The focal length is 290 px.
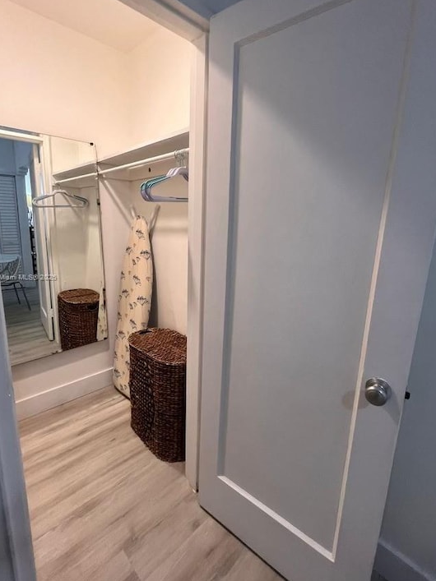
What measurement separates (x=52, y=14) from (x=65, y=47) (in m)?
0.16

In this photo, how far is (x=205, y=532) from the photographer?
55.4 inches

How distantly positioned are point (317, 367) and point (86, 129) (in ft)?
7.09

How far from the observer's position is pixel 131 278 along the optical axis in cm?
219

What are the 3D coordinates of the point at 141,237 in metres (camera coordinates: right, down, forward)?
(-0.56, -0.40, 2.09)

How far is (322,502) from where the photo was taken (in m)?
1.06

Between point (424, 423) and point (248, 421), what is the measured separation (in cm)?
63

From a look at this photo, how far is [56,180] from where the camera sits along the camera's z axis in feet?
6.35

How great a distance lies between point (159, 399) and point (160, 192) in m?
1.34

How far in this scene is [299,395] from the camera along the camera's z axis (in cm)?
105

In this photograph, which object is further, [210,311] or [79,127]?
[79,127]

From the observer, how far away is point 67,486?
5.22ft

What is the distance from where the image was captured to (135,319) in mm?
2154

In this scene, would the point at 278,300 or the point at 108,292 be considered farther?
the point at 108,292

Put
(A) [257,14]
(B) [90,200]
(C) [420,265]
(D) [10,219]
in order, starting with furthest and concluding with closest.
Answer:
(B) [90,200], (D) [10,219], (A) [257,14], (C) [420,265]

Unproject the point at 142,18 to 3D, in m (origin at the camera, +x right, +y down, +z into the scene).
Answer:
(-0.46, -1.66, 1.67)

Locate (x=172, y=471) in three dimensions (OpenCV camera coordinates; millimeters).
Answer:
(-268, 1048, 1725)

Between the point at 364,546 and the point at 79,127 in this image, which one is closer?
the point at 364,546

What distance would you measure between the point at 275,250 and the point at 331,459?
74cm

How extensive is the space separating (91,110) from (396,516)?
2816 mm

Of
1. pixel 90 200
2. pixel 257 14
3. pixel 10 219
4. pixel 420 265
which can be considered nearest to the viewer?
pixel 420 265

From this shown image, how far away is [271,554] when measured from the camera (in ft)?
4.12

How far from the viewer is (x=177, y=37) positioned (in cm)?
170
